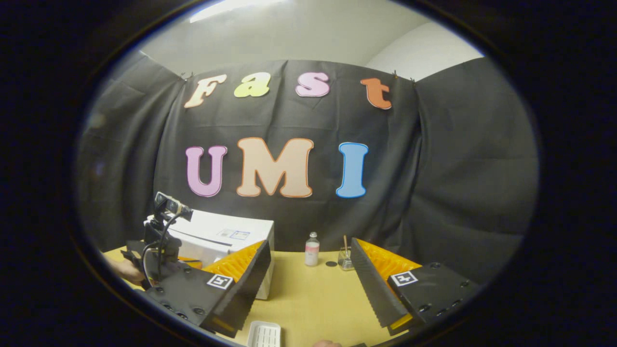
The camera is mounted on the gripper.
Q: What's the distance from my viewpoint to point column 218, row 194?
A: 70.4 centimeters
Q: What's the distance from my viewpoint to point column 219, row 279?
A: 6.1 centimeters
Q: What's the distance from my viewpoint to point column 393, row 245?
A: 75.5 centimeters
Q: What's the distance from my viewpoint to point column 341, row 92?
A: 72.8 centimeters
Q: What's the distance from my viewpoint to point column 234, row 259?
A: 9.7 centimeters
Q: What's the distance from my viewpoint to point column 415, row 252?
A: 61.7 centimeters
